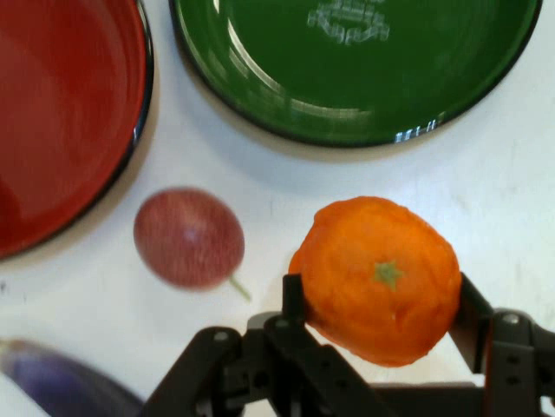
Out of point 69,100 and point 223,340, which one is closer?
point 223,340

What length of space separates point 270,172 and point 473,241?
13.4 centimetres

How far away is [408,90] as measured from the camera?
33.6 centimetres

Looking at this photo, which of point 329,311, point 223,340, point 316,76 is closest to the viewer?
point 223,340

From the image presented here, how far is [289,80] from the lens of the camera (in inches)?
13.56

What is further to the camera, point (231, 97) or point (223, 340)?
point (231, 97)

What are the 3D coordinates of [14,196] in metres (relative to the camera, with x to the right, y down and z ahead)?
(-0.175, -0.007, 0.351)

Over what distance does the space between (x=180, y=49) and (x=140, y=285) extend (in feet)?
0.527

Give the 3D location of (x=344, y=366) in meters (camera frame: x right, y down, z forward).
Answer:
(0.014, 0.033, 0.108)

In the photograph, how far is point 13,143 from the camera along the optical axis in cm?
35.6

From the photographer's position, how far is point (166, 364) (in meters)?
0.334

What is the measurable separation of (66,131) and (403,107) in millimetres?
222

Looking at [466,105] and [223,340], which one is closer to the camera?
[223,340]

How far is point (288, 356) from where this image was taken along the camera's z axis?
0.116 meters

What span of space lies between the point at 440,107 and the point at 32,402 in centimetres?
31.6

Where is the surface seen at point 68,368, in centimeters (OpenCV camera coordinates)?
(-12.9, 9.9, 32.5)

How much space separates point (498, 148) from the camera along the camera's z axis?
331 mm

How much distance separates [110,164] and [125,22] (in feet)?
0.306

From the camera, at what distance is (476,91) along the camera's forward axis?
0.309 meters

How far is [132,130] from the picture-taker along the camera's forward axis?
32.2 cm

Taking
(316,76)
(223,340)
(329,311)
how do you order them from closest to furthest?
1. (223,340)
2. (329,311)
3. (316,76)

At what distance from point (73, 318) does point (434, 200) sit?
0.244m

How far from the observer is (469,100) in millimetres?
309
